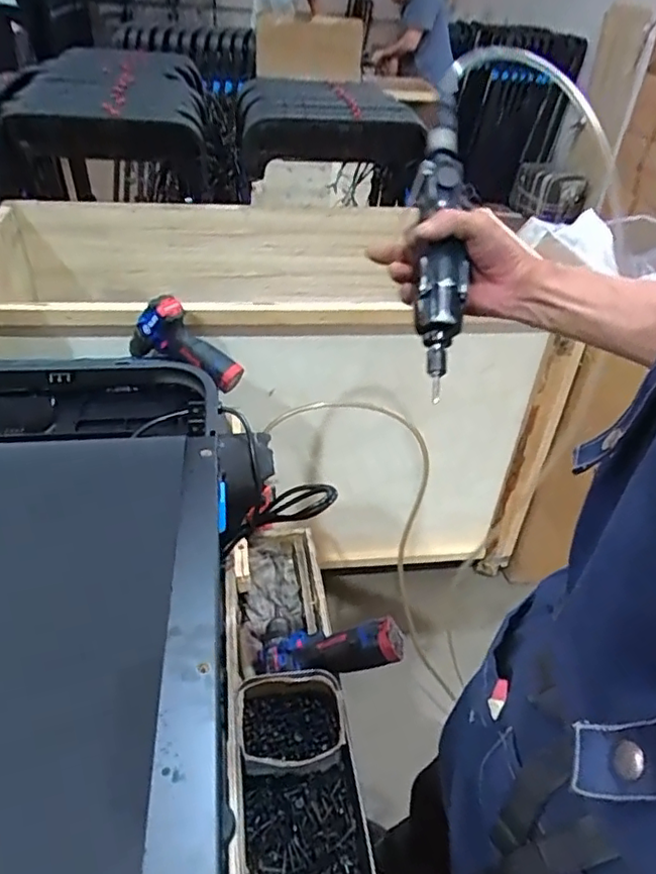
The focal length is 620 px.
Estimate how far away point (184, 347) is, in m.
1.049
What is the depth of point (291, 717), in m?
0.707
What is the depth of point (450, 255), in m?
0.556
